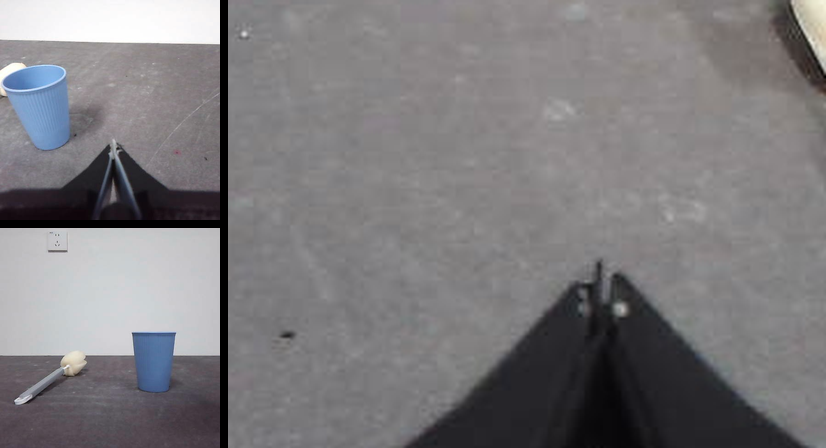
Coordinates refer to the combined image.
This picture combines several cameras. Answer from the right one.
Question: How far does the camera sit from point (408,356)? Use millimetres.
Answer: approx. 295 millimetres

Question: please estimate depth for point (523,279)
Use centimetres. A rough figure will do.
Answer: approx. 32 centimetres

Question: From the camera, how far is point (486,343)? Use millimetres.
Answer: approx. 299 millimetres

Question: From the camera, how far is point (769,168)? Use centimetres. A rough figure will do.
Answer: approx. 37 centimetres

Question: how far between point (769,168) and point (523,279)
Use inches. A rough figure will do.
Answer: approx. 4 inches

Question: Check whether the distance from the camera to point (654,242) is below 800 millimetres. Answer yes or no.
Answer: yes

